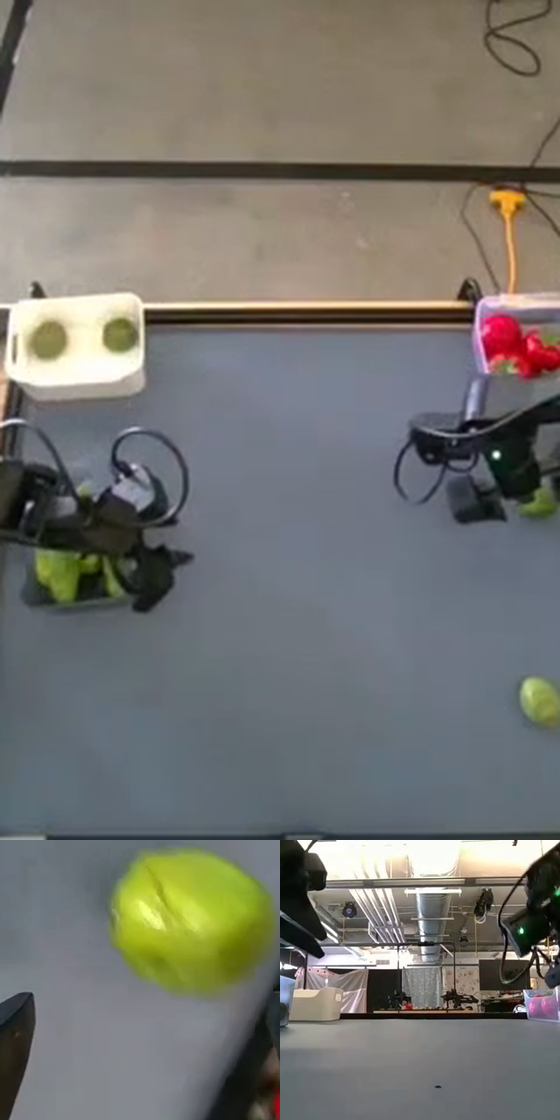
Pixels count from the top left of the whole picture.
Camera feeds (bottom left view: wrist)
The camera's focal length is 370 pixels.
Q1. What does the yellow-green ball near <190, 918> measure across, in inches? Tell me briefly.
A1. The yellow-green ball near <190, 918> measures 2.2 inches across.

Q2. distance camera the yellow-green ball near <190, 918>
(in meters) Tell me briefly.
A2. The yellow-green ball near <190, 918> appears at a camera distance of 0.114 meters.

